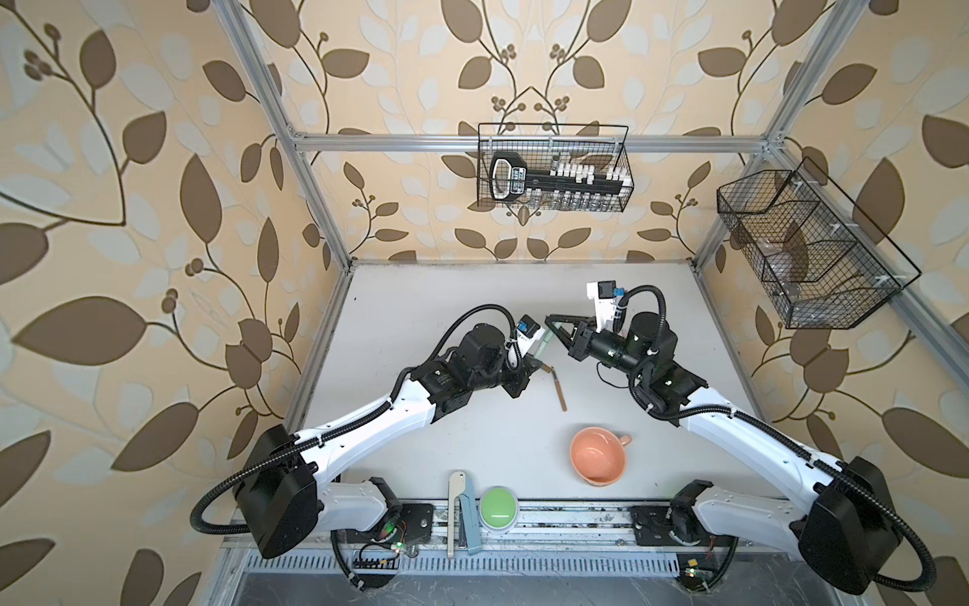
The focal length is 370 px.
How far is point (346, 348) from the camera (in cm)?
104.9
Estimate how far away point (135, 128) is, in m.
0.554
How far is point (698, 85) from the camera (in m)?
0.837
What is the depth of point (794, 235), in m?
0.818
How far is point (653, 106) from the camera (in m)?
0.876
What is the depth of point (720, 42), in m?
0.774
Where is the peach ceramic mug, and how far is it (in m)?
(600, 454), 0.832 m
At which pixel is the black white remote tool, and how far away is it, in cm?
(509, 177), 84.4 cm
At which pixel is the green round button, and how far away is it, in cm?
(499, 508), 75.3 cm
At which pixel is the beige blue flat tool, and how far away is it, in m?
(462, 497), 0.757 m
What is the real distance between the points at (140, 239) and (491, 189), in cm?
63.3
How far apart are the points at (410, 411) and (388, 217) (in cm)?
76.4
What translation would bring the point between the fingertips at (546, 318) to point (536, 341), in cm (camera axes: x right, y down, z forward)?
-2.5, 3.8, -5.3
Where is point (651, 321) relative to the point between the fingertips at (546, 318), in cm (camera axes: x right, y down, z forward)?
14.8, -0.3, -14.3
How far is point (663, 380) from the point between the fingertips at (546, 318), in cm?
23.6
